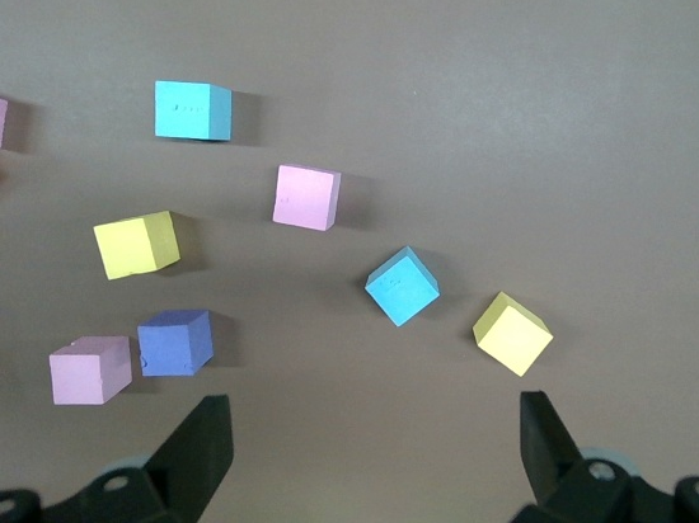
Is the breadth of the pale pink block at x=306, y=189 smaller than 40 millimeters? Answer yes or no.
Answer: no
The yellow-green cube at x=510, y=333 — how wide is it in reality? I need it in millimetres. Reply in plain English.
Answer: The real width of the yellow-green cube at x=510, y=333 is roughly 77 millimeters.
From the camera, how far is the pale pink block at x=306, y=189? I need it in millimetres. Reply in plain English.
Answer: From the look of it, the pale pink block at x=306, y=189 is 532 millimeters from the camera.
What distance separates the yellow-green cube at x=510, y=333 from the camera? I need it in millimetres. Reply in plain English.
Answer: The camera's distance to the yellow-green cube at x=510, y=333 comes out to 552 millimeters.
